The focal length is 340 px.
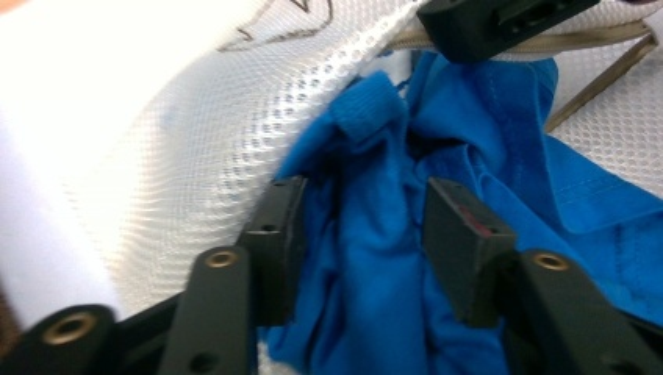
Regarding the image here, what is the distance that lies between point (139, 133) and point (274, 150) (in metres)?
0.133

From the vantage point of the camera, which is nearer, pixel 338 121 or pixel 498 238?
pixel 498 238

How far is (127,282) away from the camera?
165 mm

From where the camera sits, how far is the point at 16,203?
0.631 ft

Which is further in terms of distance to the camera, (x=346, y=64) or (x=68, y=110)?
(x=68, y=110)

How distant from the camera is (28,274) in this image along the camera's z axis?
17.6 cm

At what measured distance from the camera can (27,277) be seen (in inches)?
6.89

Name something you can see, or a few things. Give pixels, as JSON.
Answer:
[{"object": "blue cloth", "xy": [368, 258]}]

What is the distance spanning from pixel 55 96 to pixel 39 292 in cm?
12.8

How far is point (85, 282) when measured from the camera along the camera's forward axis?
0.172 meters

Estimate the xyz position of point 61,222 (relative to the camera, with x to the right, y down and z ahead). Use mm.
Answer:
(-148, 20, 185)

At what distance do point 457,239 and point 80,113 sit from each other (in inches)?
9.41

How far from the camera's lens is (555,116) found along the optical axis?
179 millimetres

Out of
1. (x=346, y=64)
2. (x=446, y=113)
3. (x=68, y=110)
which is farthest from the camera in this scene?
(x=68, y=110)

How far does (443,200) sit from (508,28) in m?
0.053

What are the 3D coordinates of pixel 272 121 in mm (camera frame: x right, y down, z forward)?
(-18, -21, 108)

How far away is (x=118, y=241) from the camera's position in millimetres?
179

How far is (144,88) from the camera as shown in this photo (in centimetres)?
21.8
